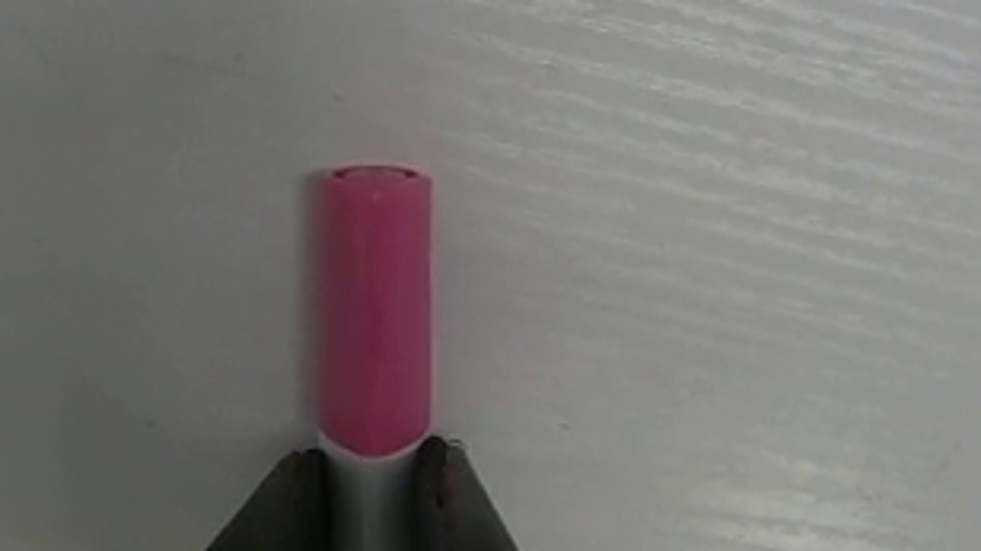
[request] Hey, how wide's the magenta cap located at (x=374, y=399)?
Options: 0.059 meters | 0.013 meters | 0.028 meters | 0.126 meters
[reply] 0.013 meters
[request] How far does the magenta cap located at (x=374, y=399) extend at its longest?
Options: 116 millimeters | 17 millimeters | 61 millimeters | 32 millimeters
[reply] 32 millimeters
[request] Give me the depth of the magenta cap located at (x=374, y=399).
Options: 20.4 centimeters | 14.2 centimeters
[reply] 14.2 centimeters
